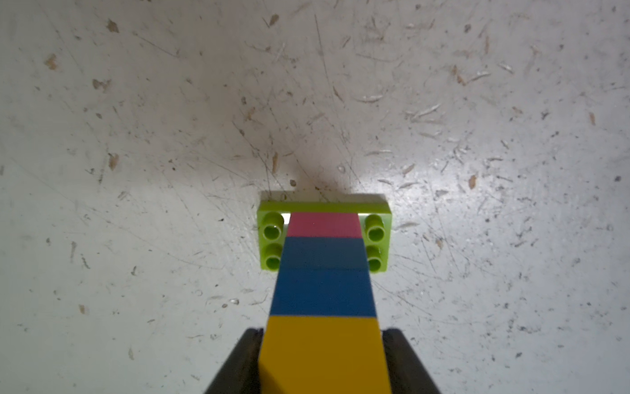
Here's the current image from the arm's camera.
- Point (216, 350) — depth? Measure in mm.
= 191
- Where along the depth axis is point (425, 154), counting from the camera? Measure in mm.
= 135
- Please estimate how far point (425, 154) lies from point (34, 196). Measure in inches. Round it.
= 7
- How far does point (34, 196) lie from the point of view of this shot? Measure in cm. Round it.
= 15
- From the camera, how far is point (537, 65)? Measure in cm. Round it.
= 12
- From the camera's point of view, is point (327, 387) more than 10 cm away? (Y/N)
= N
